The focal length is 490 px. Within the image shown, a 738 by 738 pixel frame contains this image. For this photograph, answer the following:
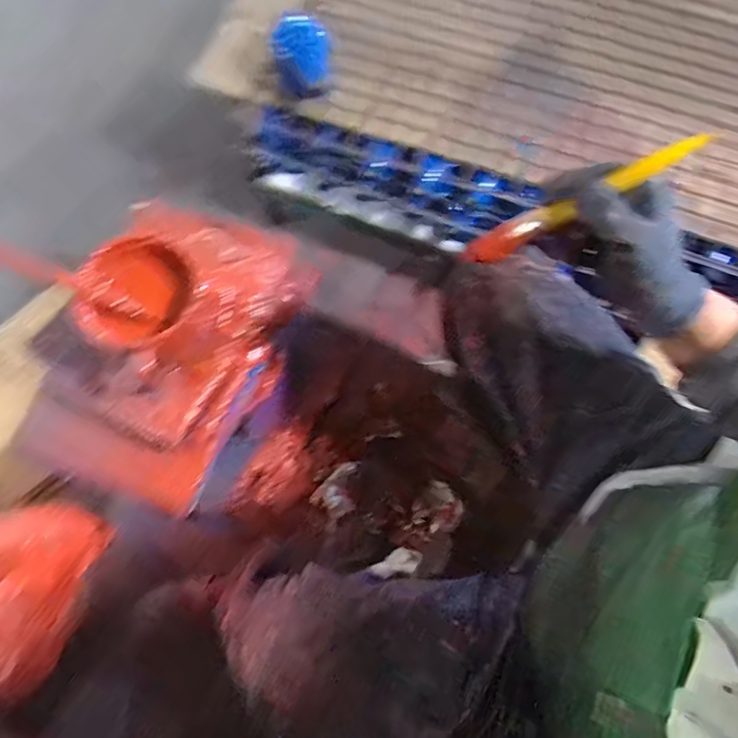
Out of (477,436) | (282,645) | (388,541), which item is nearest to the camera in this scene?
(282,645)

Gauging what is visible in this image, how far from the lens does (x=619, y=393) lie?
52.2 cm

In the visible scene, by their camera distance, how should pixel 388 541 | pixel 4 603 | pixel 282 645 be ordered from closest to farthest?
pixel 282 645
pixel 4 603
pixel 388 541

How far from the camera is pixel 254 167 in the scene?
85.7 centimetres

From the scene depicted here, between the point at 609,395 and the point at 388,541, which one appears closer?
the point at 609,395

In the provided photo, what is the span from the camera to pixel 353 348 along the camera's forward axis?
0.887m

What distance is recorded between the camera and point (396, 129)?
28.46 inches

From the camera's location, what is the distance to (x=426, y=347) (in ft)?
3.287

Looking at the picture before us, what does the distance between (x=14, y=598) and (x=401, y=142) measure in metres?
0.801

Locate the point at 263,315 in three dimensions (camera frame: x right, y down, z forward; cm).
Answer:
(-13.1, -6.7, 61.2)

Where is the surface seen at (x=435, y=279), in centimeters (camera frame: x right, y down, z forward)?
(12.8, -17.2, 95.0)

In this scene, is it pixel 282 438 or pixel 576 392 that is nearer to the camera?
pixel 576 392

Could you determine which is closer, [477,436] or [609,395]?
[609,395]

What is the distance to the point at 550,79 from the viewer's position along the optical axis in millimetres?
753

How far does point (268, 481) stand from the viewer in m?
0.867

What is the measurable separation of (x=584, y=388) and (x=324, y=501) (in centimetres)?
47.0

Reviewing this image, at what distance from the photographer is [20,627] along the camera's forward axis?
62.3 centimetres

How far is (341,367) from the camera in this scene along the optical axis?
0.889 meters

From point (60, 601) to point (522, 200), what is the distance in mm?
855

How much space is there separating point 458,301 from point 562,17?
52.7cm

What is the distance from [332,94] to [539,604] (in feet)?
2.268

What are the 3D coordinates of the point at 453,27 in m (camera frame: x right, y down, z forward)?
(0.133, -0.541, 0.781)

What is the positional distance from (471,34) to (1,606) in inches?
40.65
